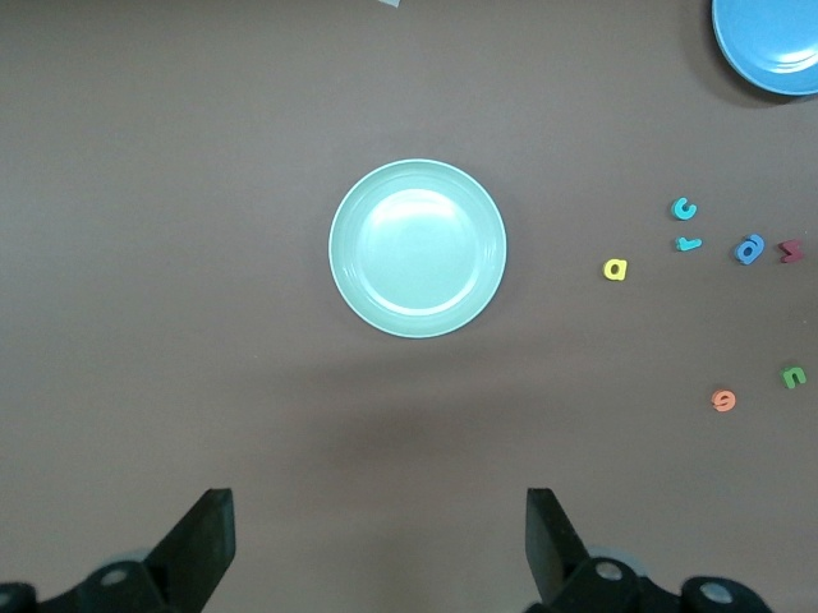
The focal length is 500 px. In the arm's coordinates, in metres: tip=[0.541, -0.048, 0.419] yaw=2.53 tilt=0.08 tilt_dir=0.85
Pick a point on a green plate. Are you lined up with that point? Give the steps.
Green plate: at (418, 233)
Spot straight below the gripper: (407, 306)
Error right in the picture ≈ 0.015 m
Error up in the picture ≈ 0.084 m
Picture right, in the arm's axes = (cos(yaw), sin(yaw)) = (cos(2.53), sin(2.53)) = (-0.819, 0.574)
Picture up, in the arm's axes = (-sin(yaw), cos(yaw)) = (-0.574, -0.819)
Move = error right × picture right + error up × picture up = 0.015 × (-0.819, 0.574) + 0.084 × (-0.574, -0.819) = (-0.061, -0.060) m
New position = tip + move = (0.541, -0.048) + (-0.061, -0.060) = (0.480, -0.108) m
Distance to move = √((-0.061)² + (-0.060)²) = 0.086 m
Lined up (within 0.02 m)? 0.086 ≥ 0.02, so no
